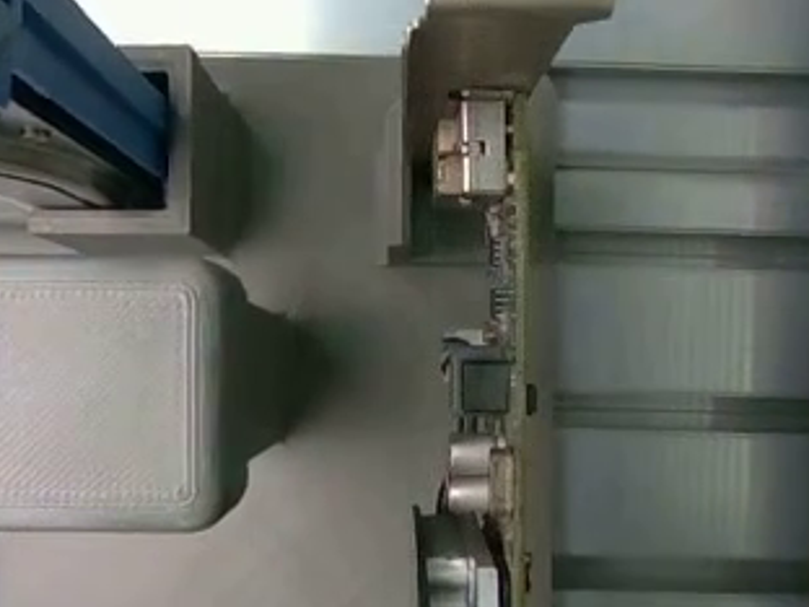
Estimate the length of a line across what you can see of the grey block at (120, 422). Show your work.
Real span ≈ 2.8 cm
Opposite edges: (120, 258), (120, 530)
Apparent span = 530 - 258 = 272 px
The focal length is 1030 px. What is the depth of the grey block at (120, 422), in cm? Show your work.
Depth = focal length * real span / apparent span = 1030 * 2.8 / 272 = 10.6 cm
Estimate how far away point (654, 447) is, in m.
0.253
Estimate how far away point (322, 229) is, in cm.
24.8
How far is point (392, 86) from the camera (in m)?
0.248
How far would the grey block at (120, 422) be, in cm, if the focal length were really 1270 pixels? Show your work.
Depth = focal length * real span / apparent span = 1270 * 2.8 / 272 = 13.1 cm
